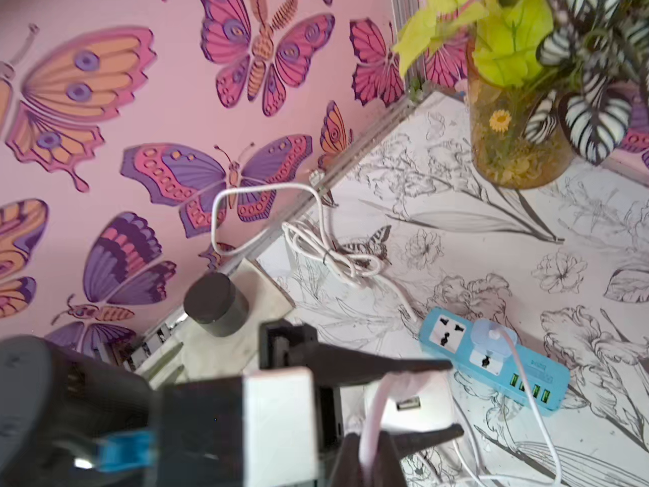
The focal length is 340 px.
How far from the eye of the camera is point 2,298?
481 mm

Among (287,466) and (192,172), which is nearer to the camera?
(287,466)

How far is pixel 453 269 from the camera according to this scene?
449 millimetres

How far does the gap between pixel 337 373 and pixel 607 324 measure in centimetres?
36.4

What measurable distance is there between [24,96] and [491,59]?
0.480 meters

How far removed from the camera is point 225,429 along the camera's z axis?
9.8 centimetres

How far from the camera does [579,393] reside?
1.079ft

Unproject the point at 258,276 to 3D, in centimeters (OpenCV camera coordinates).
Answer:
(-10.2, 5.0, 55.5)

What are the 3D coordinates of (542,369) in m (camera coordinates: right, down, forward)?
(0.230, 0.124, 0.327)

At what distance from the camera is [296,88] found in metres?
0.569

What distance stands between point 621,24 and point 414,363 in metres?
0.291

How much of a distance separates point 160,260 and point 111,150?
17.7 centimetres

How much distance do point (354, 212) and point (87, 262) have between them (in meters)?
0.387

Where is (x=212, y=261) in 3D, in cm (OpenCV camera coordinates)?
(-19.7, 3.2, 64.3)

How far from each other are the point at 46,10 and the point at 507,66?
0.457 meters

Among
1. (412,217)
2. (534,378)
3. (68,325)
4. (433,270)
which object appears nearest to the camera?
(534,378)

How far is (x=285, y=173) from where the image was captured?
0.639 meters

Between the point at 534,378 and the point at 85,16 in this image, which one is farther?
the point at 85,16

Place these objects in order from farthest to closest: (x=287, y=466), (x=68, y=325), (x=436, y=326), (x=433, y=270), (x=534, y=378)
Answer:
(x=68, y=325) > (x=433, y=270) > (x=436, y=326) > (x=534, y=378) > (x=287, y=466)

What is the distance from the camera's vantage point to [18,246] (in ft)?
1.516

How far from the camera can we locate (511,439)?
332mm

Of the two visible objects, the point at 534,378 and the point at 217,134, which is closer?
the point at 534,378

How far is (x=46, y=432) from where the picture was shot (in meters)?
0.135
